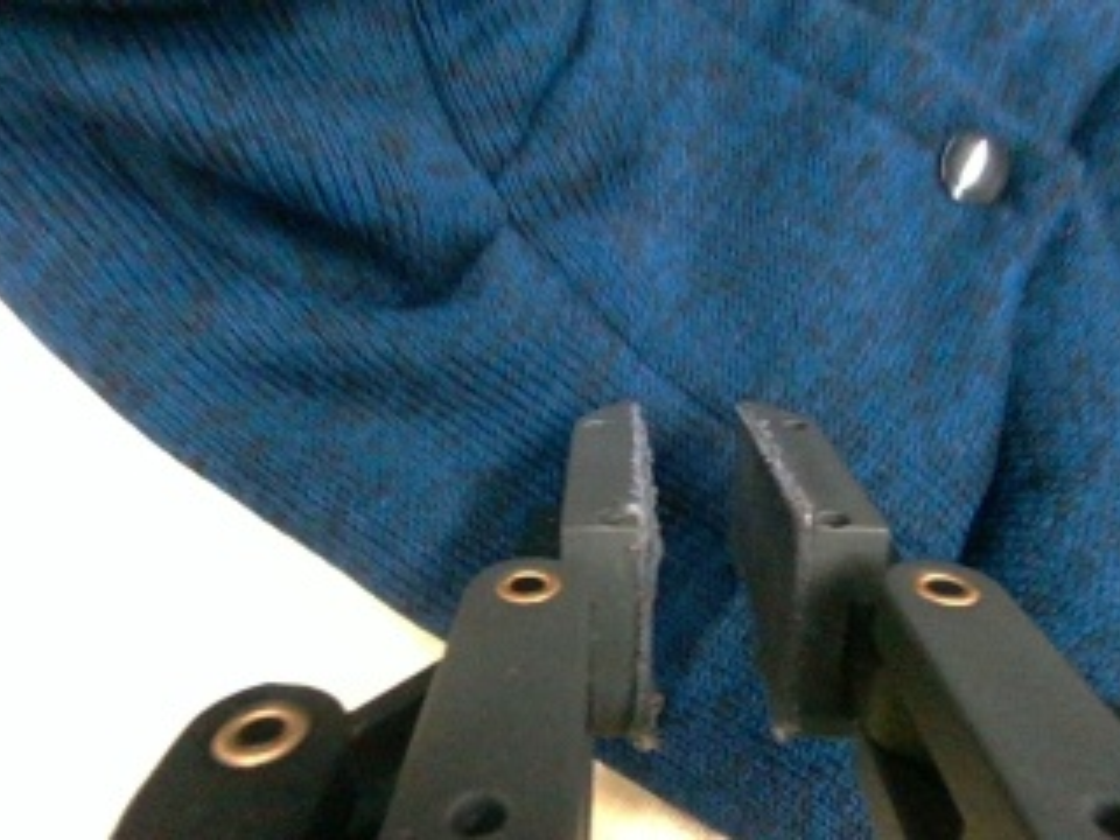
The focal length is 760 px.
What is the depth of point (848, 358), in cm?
13.2
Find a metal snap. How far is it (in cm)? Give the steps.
Pixel: (974, 169)
Opposite edges: (973, 134), (973, 201)
Span in pixels = 201 − 134 = 67 px
Real span ≈ 1.4 cm
Depth = focal length × real span ÷ span in pixels = 760 × 1.4 ÷ 67 = 15.9 cm
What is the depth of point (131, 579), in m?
0.12
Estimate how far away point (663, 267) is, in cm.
13.3
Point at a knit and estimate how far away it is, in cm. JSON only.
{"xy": [757, 229], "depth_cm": 14.2}
